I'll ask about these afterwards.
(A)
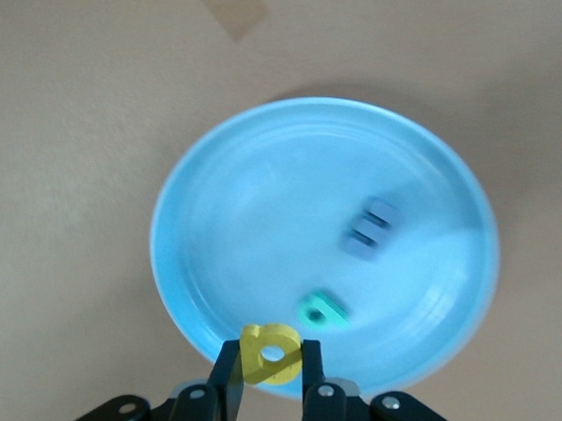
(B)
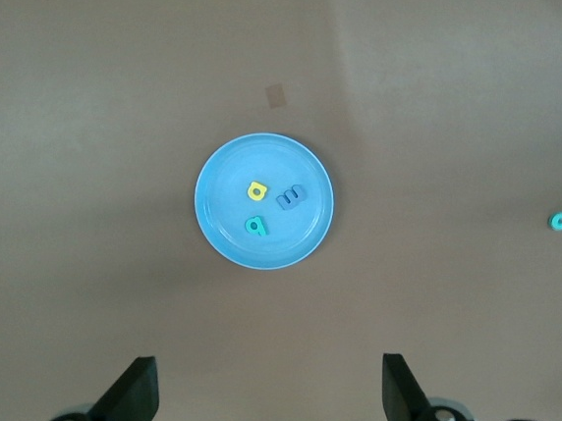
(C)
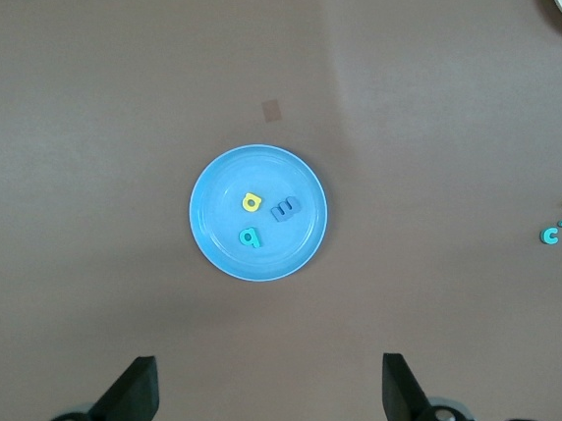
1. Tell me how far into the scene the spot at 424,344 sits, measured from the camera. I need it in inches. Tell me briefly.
Depth: 23 inches.
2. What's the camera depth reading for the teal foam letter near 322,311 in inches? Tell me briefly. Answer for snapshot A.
Somewhere near 10 inches.
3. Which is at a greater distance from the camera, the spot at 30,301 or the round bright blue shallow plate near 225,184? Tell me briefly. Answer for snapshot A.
The spot at 30,301 is further.
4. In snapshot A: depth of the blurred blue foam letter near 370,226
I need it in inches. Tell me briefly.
Close to 9 inches.
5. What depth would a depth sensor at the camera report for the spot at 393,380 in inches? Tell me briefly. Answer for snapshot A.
About 10 inches.
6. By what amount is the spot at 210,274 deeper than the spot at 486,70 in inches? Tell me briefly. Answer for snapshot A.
2 inches.
